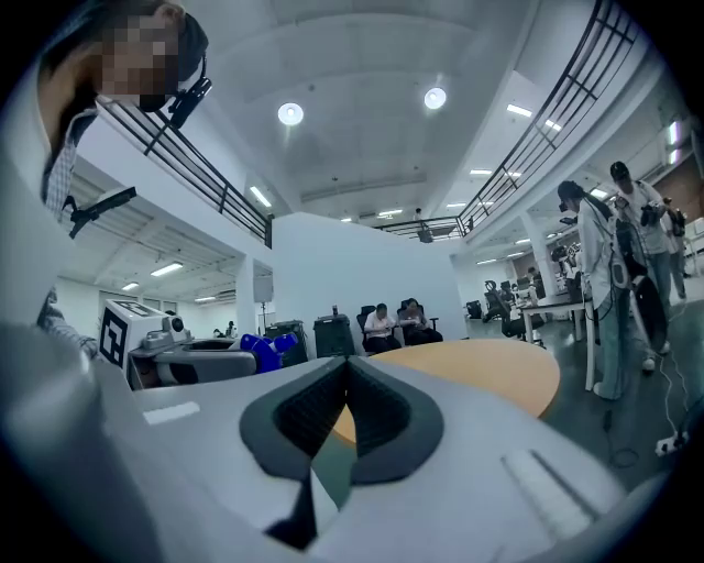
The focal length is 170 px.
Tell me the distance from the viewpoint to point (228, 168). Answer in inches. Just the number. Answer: 83.9
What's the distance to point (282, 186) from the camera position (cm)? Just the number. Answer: 372.9
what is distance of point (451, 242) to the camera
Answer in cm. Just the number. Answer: 375.9
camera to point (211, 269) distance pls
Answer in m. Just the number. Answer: 2.502
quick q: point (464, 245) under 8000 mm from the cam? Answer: yes
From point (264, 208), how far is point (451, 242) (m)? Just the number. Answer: 5.048
